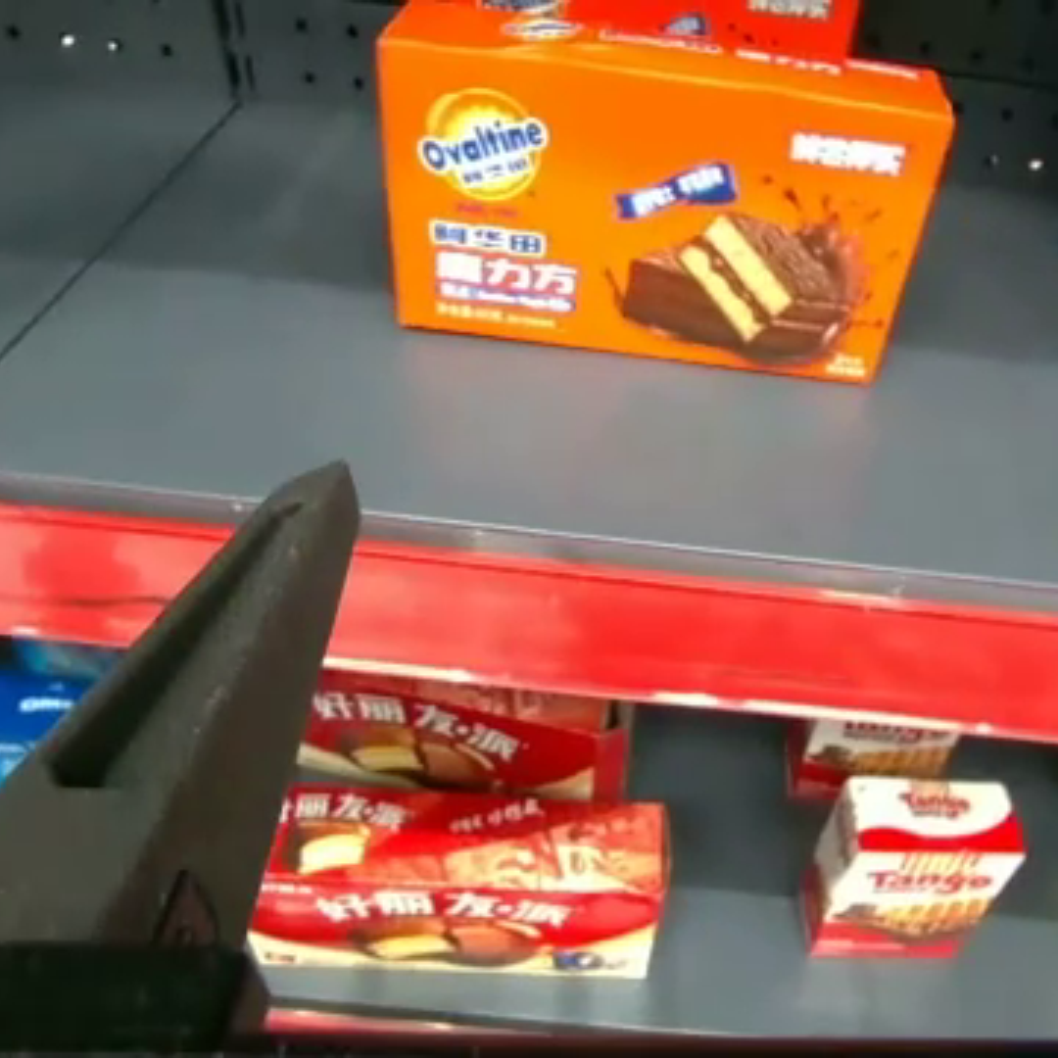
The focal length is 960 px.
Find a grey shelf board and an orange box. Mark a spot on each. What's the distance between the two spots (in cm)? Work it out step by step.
Grey shelf board: pixel (909, 486), depth ≈ 33.9 cm
Orange box: pixel (659, 189), depth ≈ 33.8 cm
Difference across the image ≈ 13.7 cm
Depth difference = 33.9 - 33.8 = 0.1 cm
Straight-line distance = √(difference across the image² + depth difference²) = √(13.7² + 0.1²) = 13.7 cm
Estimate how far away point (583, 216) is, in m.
0.345
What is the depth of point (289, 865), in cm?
54.0
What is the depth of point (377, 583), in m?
0.291
